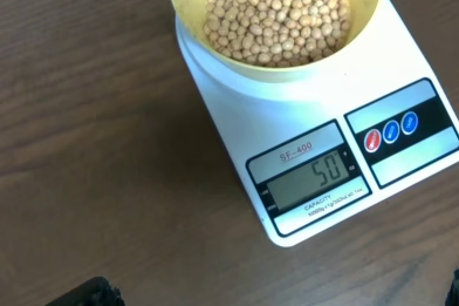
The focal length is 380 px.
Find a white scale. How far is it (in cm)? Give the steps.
Position in the image: (328, 153)
Endpoints: (223, 138), (415, 44)
Apparent span = √((415 − 223)² + (138 − 44)²) = 214 px
Physical span ≈ 15.0 cm
Distance from the camera = focal length × physical span / apparent span = 380 × 15.0 / 214 = 26.6 cm
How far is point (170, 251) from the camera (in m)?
0.25
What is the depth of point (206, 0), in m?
0.24
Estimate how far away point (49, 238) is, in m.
0.25
